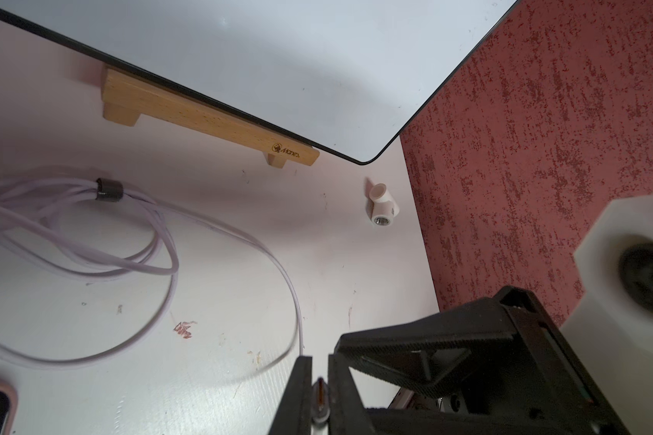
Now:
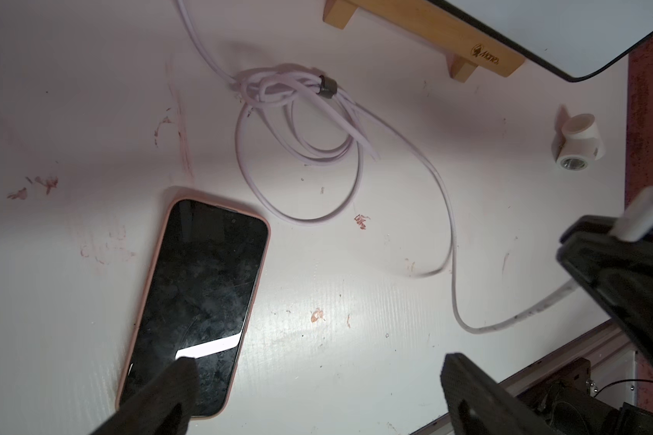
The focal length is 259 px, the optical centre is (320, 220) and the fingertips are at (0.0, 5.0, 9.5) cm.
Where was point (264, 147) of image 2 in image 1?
[9, 275]
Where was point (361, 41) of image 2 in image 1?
[160, 138]
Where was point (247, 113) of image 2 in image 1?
out of view
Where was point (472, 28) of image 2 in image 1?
[266, 130]
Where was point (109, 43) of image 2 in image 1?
out of view
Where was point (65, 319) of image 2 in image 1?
out of view
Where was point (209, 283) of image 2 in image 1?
out of view
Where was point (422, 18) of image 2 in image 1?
[212, 124]
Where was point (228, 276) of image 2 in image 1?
out of view
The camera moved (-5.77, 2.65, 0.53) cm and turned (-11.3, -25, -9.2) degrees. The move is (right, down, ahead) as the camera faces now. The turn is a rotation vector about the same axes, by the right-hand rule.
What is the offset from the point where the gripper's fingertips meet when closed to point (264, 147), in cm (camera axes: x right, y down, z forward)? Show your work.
Match in image 1: (9, 275)
Lens distortion: small
Without the rotation = (9, 275) rotated by (11.3, 25, 9.2) degrees = (199, 186)
Disparity in x = 199 - 264 = -65 px
Pixels from centre = 199 - 320 = -121 px
Depth = (focal length * move right - pixels from centre * move ahead) / disparity = (259 * (-5.77) - (-121) * 0.53) / (-65) = (-1494.43 - (-64.13)) / (-65) = -1430.3 / (-65) = 22.0 cm
Right of the camera ~ -4.8 cm
Down from the camera ~ -5.8 cm
From the fingertips = (right, down, depth) - fingertips = (-4.8, -5.8, 22.0) - (0.0, 5.0, 9.5) = (-4.8, -10.8, 12.5) cm
If I closed now, would that point be between the fingertips? no
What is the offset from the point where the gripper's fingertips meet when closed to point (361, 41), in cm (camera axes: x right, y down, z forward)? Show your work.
Match in image 1: (160, 138)
Lens distortion: small
Without the rotation = (160, 138) rotated by (11.3, 25, 9.2) degrees = (300, 78)
Disparity in x = 300 - 361 = -61 px
Pixels from centre = 300 - 320 = -20 px
Depth = (focal length * move right - pixels from centre * move ahead) / disparity = (259 * (-5.77) - (-20) * 0.53) / (-61) = (-1494.43 - (-10.6)) / (-61) = -1483.83 / (-61) = 24.3 cm
Right of the camera ~ 3.8 cm
Down from the camera ~ -15.8 cm
From the fingertips = (right, down, depth) - fingertips = (3.8, -15.8, 24.3) - (0.0, 5.0, 9.5) = (3.8, -20.8, 14.8) cm
If I closed now, would that point be between the fingertips? no
